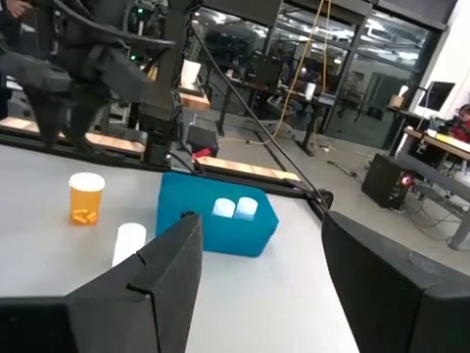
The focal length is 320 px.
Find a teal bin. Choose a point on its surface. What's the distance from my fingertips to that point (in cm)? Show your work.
Where the fingertips would meet: pixel (271, 232), depth ≈ 10.9 cm
Teal bin: pixel (223, 225), depth ≈ 48.4 cm
Ahead = object depth − fingertip depth = 48.4 − 10.9 = 37.5 cm
Right of the fingertips ≈ -3.7 cm
Down from the fingertips ≈ 5.3 cm
Straight-line distance = √(ahead² + right² + down²) = √(37.5² + (-3.7)² + 5.3²) = 38.1 cm
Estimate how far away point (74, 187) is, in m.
0.458
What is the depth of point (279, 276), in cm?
49.9
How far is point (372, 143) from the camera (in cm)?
506.8
